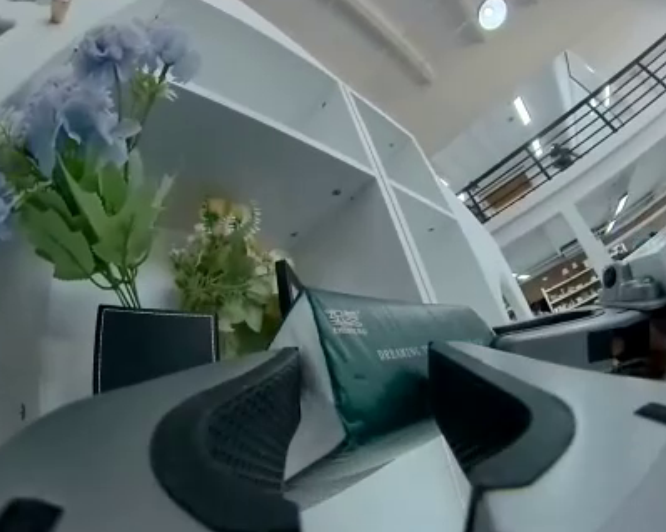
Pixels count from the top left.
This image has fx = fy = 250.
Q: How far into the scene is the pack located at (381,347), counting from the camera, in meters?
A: 0.099
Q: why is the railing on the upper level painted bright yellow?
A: It isn't yellow, it's dark.
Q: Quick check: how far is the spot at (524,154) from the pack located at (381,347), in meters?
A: 5.087
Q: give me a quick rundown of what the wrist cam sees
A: The gripper's two jaws are around a dark green package with pale lettering, in front of white shelving. Flowers with green leaves stand on the left, near a small black board. An upper level with a dark railing is visible at the top right.
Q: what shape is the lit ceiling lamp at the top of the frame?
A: It's round.
